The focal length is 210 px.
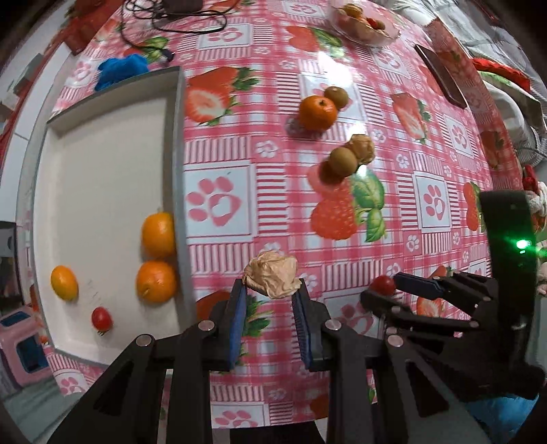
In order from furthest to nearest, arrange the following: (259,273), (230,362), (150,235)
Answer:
(150,235) → (259,273) → (230,362)

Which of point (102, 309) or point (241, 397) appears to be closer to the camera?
point (102, 309)

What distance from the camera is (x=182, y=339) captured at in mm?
68

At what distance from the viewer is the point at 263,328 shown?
0.581 feet

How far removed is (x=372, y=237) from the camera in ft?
0.625

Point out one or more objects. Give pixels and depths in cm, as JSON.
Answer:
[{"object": "white tray", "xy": [103, 164], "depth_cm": 16.7}, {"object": "papery husked fruit", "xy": [272, 278], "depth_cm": 10.6}]

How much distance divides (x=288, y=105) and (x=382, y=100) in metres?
0.131

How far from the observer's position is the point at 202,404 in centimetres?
4.1

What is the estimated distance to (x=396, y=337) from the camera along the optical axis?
0.064 m

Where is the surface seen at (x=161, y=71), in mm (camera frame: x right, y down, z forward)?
(-109, -165, 146)

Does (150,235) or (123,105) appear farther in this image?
(123,105)

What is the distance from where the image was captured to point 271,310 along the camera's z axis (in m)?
0.179

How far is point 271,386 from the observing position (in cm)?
17.4

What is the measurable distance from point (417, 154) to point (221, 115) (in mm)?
235

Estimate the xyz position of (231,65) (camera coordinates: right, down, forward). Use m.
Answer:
(-0.043, -0.197, 0.188)

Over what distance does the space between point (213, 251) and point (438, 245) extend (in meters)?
0.259

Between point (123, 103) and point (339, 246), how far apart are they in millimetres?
290

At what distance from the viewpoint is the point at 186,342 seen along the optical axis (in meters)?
0.067
